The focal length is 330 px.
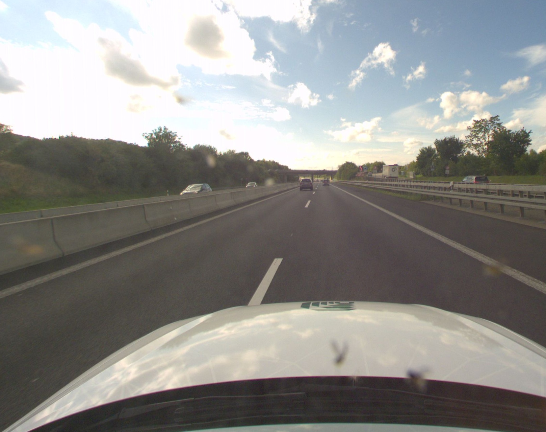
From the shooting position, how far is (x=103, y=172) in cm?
4154

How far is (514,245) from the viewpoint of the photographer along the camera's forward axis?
660 centimetres

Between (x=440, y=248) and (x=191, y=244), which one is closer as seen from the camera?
(x=440, y=248)

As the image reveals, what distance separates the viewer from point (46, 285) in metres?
5.81

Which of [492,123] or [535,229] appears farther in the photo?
[492,123]

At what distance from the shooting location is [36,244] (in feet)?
24.0

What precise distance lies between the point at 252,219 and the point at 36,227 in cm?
729

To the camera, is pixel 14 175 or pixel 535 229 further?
pixel 14 175

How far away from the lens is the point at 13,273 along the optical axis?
6487mm

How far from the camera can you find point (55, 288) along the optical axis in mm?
5644

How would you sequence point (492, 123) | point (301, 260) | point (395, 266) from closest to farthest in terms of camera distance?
point (395, 266), point (301, 260), point (492, 123)

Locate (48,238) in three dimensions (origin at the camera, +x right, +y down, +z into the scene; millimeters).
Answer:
(-4452, 386, 7574)

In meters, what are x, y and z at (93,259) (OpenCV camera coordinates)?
(-3.47, 0.79, 7.31)

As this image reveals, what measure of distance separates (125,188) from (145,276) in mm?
44184

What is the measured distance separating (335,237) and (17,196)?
31.7m

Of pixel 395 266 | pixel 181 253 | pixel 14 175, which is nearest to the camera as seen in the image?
pixel 395 266

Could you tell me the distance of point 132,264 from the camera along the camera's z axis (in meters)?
6.70

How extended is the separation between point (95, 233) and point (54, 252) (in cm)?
140

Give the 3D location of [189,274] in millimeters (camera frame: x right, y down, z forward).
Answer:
(-1309, 913, 5839)

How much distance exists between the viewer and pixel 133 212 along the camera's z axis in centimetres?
1063

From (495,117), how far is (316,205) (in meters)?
46.1

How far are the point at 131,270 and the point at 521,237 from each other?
8.72 meters

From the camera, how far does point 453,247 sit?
6.76 metres
